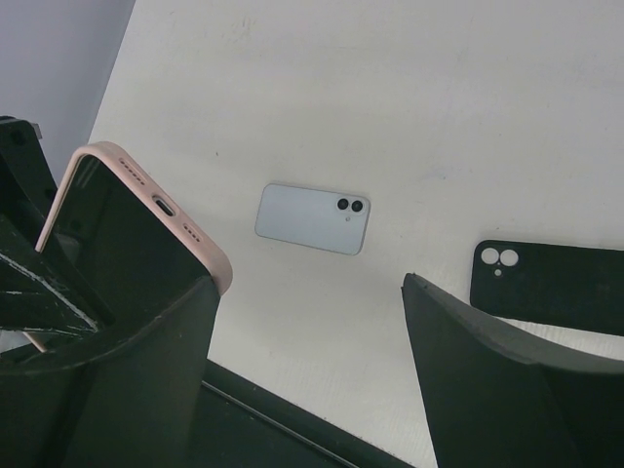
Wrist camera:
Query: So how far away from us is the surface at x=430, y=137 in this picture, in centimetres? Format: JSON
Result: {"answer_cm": 43.0}
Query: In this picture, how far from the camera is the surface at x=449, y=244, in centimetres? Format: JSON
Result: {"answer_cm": 40.4}
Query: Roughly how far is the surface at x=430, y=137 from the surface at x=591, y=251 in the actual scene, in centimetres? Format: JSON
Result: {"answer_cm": 19.5}
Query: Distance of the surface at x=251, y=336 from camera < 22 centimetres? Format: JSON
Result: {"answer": false}
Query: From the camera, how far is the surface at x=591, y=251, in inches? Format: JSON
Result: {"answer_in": 13.7}
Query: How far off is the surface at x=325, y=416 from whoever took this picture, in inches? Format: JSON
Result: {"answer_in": 17.0}
